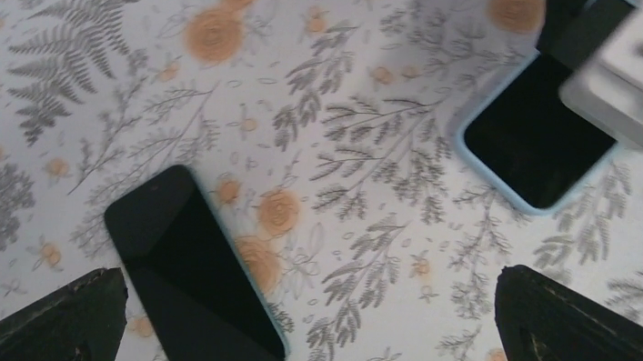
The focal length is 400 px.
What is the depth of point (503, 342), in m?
0.090
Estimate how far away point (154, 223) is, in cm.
26.2
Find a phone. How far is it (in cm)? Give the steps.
Location: (216, 327)
Edges: (144, 309), (240, 258)
Span in the image = √((240 - 144)² + (309 - 258)²) = 109 px
Real span ≈ 7.1 cm
Depth = focal length · real span / span in the image = 400 · 7.1 / 109 = 26.1 cm
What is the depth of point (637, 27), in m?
0.134
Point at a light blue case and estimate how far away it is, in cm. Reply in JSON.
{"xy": [480, 168], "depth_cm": 25.4}
